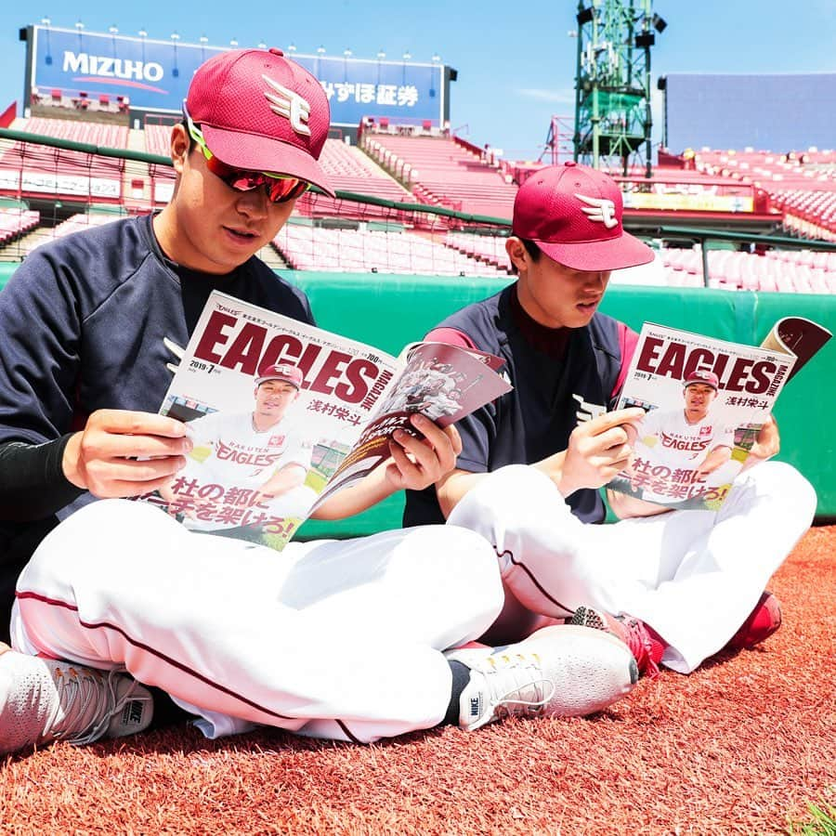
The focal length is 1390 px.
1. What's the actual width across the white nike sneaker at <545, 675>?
0.11 metres
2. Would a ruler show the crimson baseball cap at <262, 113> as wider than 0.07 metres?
yes
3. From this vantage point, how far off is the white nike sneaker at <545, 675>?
1.80 metres
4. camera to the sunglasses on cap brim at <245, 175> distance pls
1.70 metres
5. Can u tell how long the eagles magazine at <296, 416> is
0.46 metres
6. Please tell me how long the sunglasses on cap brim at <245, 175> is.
0.16 metres
